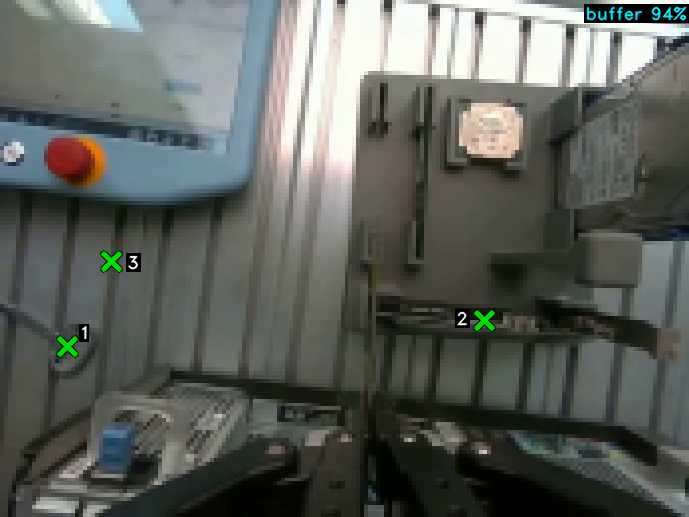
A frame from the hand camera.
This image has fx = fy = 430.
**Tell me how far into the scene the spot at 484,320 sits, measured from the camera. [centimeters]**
28.1 centimeters.

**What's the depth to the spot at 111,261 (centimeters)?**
35.2 centimeters.

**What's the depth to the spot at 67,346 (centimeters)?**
34.8 centimeters.

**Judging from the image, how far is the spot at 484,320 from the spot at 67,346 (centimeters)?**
33.1 centimeters.

